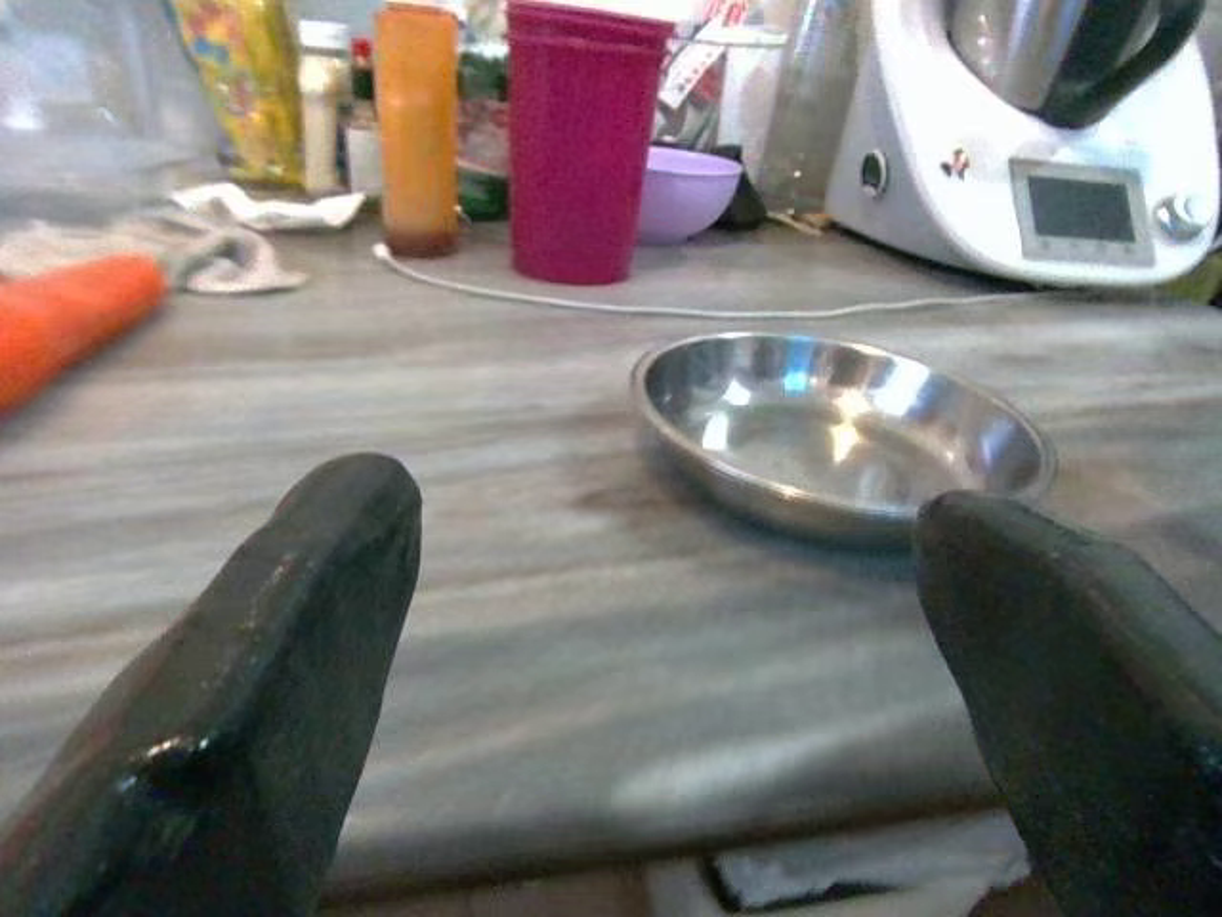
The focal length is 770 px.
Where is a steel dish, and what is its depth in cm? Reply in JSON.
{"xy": [841, 430], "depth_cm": 33.1}
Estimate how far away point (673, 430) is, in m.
0.271
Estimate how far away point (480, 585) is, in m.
0.232
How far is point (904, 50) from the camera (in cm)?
60.9
